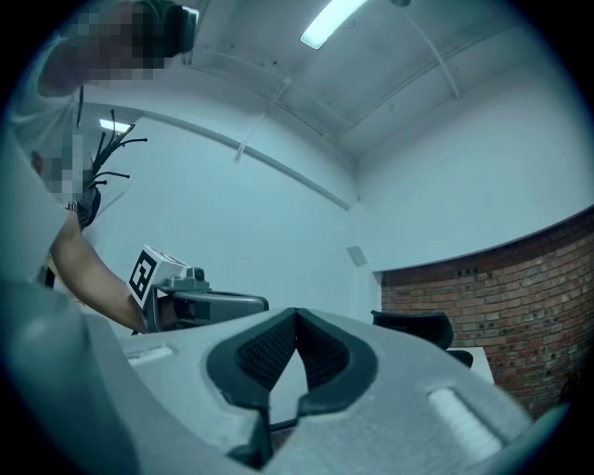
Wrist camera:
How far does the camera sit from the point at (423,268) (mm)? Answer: The point at (423,268) sits about 1021 mm away.
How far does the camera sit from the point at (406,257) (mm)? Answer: The point at (406,257) sits about 1103 mm away.
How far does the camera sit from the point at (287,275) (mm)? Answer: The point at (287,275) sits about 1026 mm away.
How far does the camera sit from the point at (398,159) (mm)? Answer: The point at (398,159) sits about 1402 mm away.
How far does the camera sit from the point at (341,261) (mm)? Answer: The point at (341,261) sits about 1366 mm away.
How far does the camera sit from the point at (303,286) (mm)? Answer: The point at (303,286) sits about 1068 mm away.
